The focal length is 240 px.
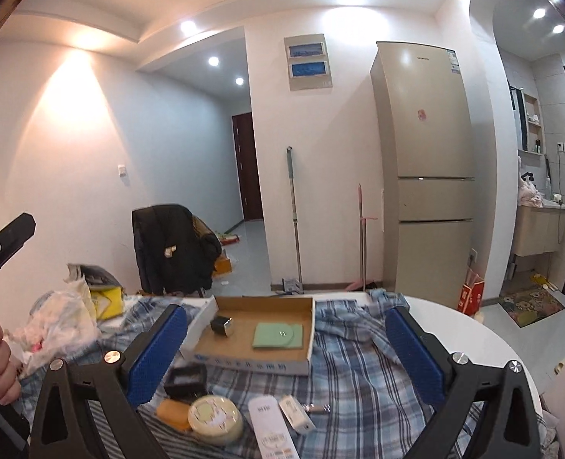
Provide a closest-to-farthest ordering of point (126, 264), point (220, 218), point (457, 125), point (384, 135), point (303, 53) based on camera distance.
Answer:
point (457, 125) < point (384, 135) < point (303, 53) < point (126, 264) < point (220, 218)

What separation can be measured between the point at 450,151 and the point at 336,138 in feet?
2.733

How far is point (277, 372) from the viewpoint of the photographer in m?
0.334

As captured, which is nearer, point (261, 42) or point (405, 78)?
point (405, 78)

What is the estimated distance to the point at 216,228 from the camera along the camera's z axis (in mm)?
3679

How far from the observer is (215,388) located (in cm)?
31.1

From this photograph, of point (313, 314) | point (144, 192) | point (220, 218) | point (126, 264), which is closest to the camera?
point (313, 314)

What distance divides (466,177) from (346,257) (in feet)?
3.638

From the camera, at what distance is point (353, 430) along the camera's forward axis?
0.219 m

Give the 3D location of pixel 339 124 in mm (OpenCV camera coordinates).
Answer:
(416, -773, 1586)

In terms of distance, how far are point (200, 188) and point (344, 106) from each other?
2.392 m

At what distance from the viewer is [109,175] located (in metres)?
1.640

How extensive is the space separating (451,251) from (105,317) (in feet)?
5.514

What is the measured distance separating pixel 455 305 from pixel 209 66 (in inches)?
138.49

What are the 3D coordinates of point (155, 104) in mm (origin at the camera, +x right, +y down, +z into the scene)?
(-1474, -1465, 2173)

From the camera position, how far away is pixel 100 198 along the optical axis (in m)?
1.551

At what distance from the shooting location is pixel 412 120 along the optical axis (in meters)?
1.042

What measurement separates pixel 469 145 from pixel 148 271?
89.64 inches

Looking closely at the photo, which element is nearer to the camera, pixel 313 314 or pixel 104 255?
pixel 313 314

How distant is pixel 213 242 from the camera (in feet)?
5.357

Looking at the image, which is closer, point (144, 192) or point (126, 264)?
point (126, 264)

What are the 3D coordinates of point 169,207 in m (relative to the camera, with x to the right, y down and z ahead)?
(-0.802, -0.159, 1.540)

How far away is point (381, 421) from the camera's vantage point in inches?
8.63
